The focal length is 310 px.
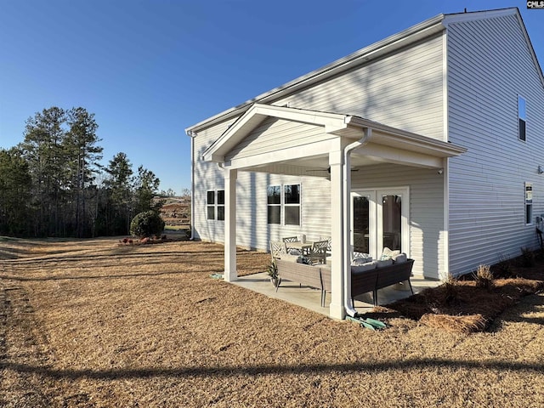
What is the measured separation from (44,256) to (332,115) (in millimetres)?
12502

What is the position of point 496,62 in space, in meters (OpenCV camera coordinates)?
(6.83, -4.30, 9.52)

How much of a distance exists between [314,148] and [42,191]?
22615mm

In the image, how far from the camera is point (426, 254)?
7699 millimetres

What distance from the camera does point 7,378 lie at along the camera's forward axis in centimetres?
319

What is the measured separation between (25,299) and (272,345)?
5207 mm

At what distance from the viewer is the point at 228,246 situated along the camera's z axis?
7473mm

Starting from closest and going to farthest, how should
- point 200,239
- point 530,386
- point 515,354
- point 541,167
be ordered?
point 530,386
point 515,354
point 541,167
point 200,239

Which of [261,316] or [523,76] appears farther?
[523,76]

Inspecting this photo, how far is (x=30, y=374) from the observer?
3.27 metres

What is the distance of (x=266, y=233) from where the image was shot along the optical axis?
12727mm

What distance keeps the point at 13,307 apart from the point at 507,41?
14.7 m

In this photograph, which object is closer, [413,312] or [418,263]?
[413,312]

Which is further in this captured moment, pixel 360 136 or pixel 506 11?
pixel 506 11

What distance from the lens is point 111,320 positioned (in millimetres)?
4871

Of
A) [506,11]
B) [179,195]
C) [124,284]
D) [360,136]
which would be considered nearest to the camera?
[360,136]

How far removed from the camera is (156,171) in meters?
24.8

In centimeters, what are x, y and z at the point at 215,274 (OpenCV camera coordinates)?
(-146, 181, 811)

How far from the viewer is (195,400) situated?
2785 millimetres

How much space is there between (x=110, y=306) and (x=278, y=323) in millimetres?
3128

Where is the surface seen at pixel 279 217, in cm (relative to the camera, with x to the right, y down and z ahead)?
(28, 51, 1220)

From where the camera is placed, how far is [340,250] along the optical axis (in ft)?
15.9

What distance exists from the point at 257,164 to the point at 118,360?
4.34m
